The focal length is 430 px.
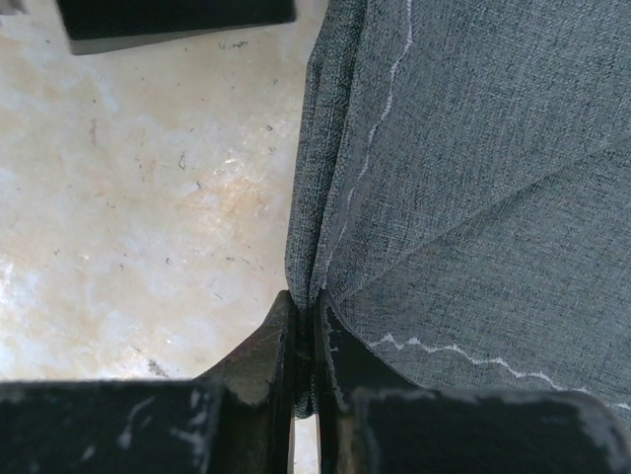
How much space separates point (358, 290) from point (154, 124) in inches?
4.39

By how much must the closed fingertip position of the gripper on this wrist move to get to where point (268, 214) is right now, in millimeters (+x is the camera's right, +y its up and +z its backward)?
(-18, 31, -38)

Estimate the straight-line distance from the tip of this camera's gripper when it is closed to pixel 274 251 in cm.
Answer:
4.8

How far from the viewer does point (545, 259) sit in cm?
18.5

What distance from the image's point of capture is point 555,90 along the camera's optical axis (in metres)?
0.162

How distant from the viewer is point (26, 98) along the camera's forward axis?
176 millimetres

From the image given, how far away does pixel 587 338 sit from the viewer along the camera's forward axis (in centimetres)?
19.4

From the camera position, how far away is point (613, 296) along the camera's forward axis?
18.8 cm

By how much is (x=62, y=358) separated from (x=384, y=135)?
0.190 meters

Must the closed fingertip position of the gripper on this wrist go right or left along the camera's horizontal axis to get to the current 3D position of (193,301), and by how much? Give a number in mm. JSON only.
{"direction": "left", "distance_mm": 55}

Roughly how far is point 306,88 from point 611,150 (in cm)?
12.5

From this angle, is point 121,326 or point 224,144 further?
point 121,326

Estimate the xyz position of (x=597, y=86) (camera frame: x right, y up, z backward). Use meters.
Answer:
(0.108, 0.057, -0.160)

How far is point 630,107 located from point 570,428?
6.98 inches

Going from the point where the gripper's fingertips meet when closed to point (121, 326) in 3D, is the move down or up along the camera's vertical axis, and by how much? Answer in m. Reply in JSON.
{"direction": "down", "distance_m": 0.022}

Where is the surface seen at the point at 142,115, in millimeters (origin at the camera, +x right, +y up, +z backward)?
(-71, 50, -176)

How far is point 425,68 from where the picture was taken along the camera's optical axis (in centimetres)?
16.2

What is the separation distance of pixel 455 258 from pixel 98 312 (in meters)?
0.169

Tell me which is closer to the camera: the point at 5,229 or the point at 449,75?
the point at 449,75

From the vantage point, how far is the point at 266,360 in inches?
3.37

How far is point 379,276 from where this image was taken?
18.6 centimetres

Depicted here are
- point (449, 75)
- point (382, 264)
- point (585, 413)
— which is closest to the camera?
point (585, 413)

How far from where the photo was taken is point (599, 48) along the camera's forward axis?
0.157 meters

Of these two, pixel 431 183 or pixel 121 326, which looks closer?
pixel 431 183

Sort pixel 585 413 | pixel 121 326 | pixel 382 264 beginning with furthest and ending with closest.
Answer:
pixel 121 326
pixel 382 264
pixel 585 413

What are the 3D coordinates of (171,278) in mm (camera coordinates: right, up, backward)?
(-67, -19, -198)

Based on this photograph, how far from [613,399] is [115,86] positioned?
0.868 feet
